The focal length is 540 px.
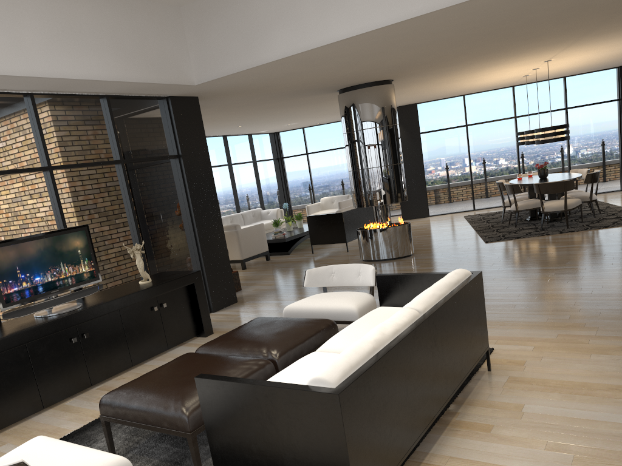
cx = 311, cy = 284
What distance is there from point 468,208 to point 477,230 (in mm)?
3376

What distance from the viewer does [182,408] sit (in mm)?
3000

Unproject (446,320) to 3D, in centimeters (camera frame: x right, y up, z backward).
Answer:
(79, -21, -314)

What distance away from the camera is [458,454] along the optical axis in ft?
9.56

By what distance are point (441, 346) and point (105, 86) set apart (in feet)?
14.1

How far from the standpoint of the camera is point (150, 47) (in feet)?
18.1

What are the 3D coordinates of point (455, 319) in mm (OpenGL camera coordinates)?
(880, -215, -3272)

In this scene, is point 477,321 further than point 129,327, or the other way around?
point 129,327

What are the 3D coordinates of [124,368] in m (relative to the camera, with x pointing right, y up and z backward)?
(-1.79, -0.81, -5.15)

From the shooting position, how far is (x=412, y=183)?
519 inches

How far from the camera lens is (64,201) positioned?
541 cm

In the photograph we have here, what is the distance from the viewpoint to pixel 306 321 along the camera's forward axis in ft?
13.8

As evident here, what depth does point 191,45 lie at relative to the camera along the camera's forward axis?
19.4ft

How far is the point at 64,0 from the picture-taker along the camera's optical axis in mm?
4739

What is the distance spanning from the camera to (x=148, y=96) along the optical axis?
6235 mm

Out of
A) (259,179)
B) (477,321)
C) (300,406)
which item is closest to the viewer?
(300,406)

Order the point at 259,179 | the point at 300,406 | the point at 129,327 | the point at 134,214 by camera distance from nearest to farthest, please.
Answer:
the point at 300,406 → the point at 129,327 → the point at 134,214 → the point at 259,179

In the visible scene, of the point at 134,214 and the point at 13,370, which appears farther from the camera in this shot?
the point at 134,214

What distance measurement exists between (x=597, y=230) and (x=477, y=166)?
16.4ft

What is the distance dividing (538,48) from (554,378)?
5652mm

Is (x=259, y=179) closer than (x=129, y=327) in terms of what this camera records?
No

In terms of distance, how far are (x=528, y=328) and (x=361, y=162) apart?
451cm

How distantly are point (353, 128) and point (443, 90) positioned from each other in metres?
3.57
